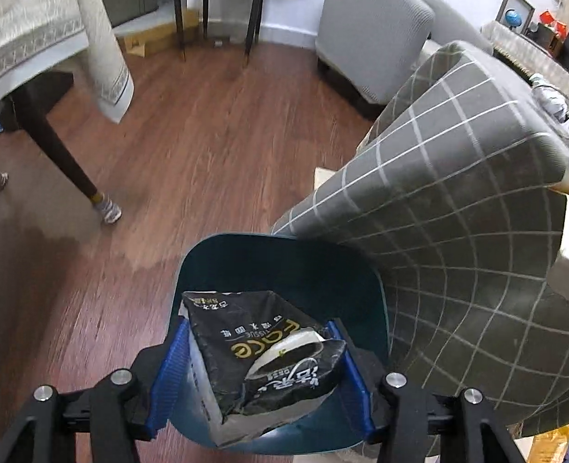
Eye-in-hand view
**Question:** Is pixel (332, 202) or is pixel (463, 361) the farther one from the camera?
**Answer:** Pixel (332, 202)

**Question:** Using depth, how far is pixel (397, 60) from pixel (470, 365), in centimetres?
**Answer:** About 92.3cm

**Question:** Pixel (336, 290) is how far from the camera, in centimetres?
**Answer:** About 37.5cm

**Question:** If you measured from the camera, would pixel (397, 60) or pixel (161, 29) be closer?
**Answer:** Pixel (397, 60)

**Question:** What's the range from the camera to pixel (470, 365), in centimetres?
**Answer:** About 17.1cm

**Question:** Is the gap between the camera and pixel (202, 191) smaller than 50cm? (Y/N)
**Answer:** N

